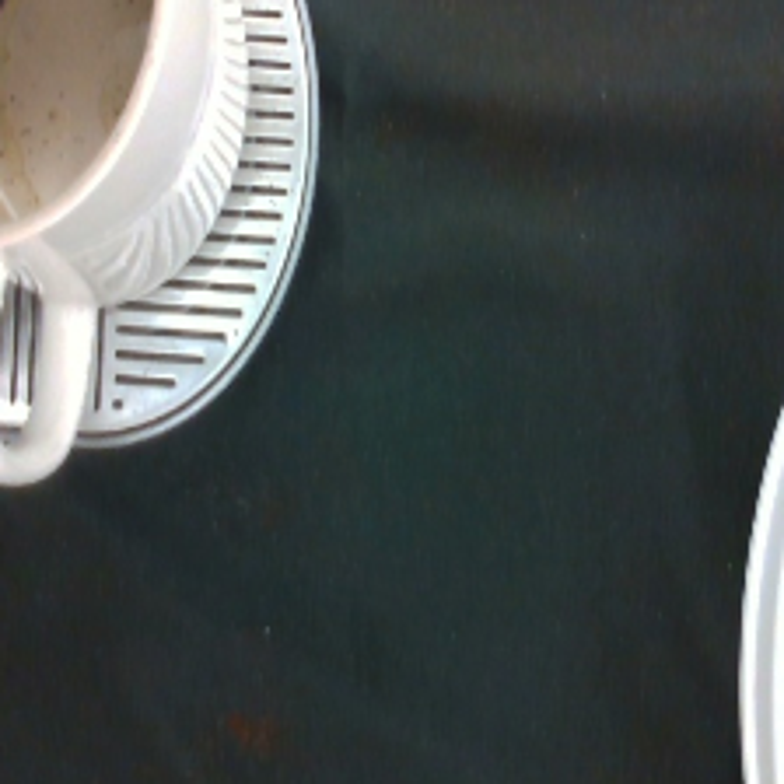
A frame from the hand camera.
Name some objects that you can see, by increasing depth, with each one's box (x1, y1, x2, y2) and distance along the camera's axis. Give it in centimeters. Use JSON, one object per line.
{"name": "white ceramic mug", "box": [0, 0, 248, 486], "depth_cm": 20.5}
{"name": "round metal drip tray", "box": [0, 0, 318, 448], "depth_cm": 29.3}

